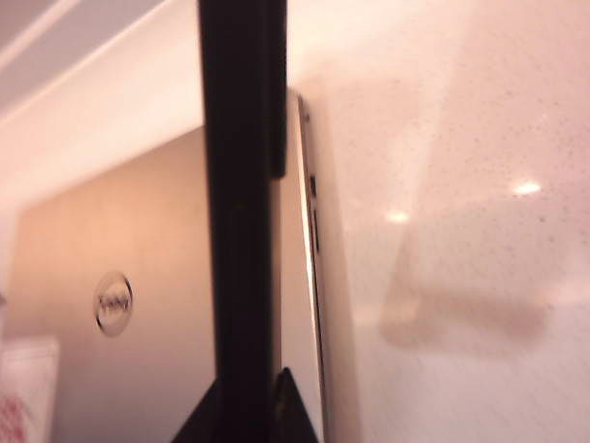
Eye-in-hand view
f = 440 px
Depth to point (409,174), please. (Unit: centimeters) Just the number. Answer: 23.1
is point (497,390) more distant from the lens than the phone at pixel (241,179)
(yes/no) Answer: Yes
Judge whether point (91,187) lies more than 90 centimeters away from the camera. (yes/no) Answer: No
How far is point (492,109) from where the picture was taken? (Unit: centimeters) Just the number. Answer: 21.3
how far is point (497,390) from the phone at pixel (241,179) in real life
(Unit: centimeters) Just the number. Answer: 17.5
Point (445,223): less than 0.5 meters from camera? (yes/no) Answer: Yes
